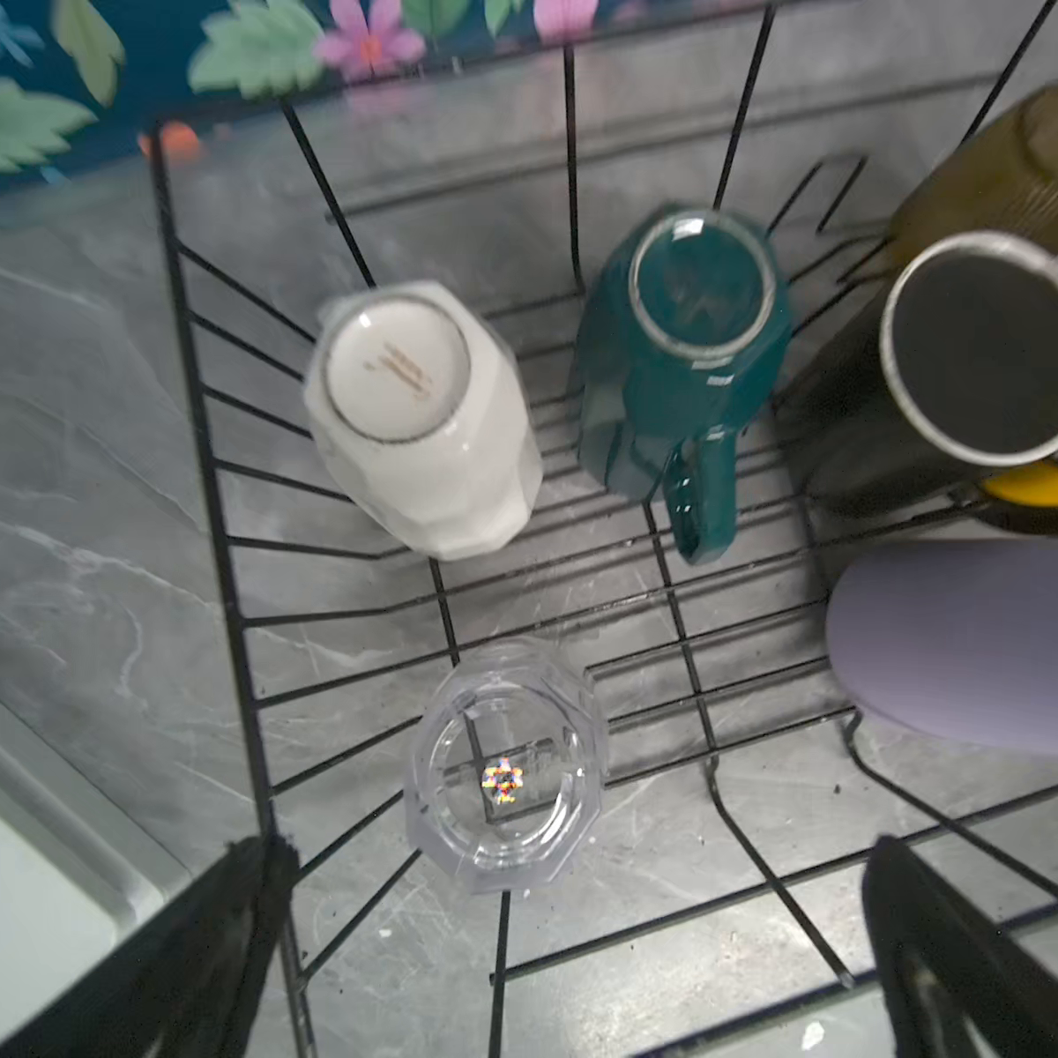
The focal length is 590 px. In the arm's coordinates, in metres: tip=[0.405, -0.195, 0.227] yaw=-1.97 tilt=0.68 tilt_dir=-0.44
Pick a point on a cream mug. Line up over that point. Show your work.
Cream mug: at (410, 391)
Going straight down, the gripper lands at: (557, 771)
Error right in the image ≈ -0.046 m
Error up in the image ≈ 0.111 m
Image right, in the arm's axes = (cos(yaw), sin(yaw)) = (cos(-1.97), sin(-1.97)) = (-0.389, -0.921)
Image up, in the arm's axes = (-sin(yaw), cos(yaw)) = (0.921, -0.389)
Move = error right × image right + error up × image up = -0.046 × (-0.389, -0.921) + 0.111 × (0.921, -0.389) = (0.120, -0.001) m
New position = tip + move = (0.405, -0.195) + (0.120, -0.001) = (0.525, -0.196) m
Length of the move = √(0.120² + (-0.001)²) = 0.120 m
Lined up already (within 0.02 m)? 0.120 ≥ 0.02, so no
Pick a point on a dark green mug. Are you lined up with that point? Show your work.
Dark green mug: at (687, 310)
Going straight down, the gripper lands at: (557, 771)
Error right in the image ≈ 0.041 m
Error up in the image ≈ 0.134 m
Image right, in the arm's axes = (cos(yaw), sin(yaw)) = (cos(-1.97), sin(-1.97)) = (-0.389, -0.921)
Image up, in the arm's axes = (-sin(yaw), cos(yaw)) = (0.921, -0.389)
Move = error right × image right + error up × image up = 0.041 × (-0.389, -0.921) + 0.134 × (0.921, -0.389) = (0.107, -0.090) m
New position = tip + move = (0.405, -0.195) + (0.107, -0.090) = (0.512, -0.285) m
Length of the move = √(0.107² + (-0.090)²) = 0.140 m
Lined up (within 0.02 m)? 0.140 ≥ 0.02, so no
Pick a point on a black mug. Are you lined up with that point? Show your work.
Black mug: at (951, 387)
Going straight down, the gripper lands at: (557, 771)
Error right in the image ≈ 0.137 m
Error up in the image ≈ 0.118 m
Image right, in the arm's axes = (cos(yaw), sin(yaw)) = (cos(-1.97), sin(-1.97)) = (-0.389, -0.921)
Image up, in the arm's axes = (-sin(yaw), cos(yaw)) = (0.921, -0.389)
Move = error right × image right + error up × image up = 0.137 × (-0.389, -0.921) + 0.118 × (0.921, -0.389) = (0.055, -0.172) m
New position = tip + move = (0.405, -0.195) + (0.055, -0.172) = (0.460, -0.367) m
Length of the move = √(0.055² + (-0.172)²) = 0.181 m
Lined up (within 0.02 m)? 0.181 ≥ 0.02, so no
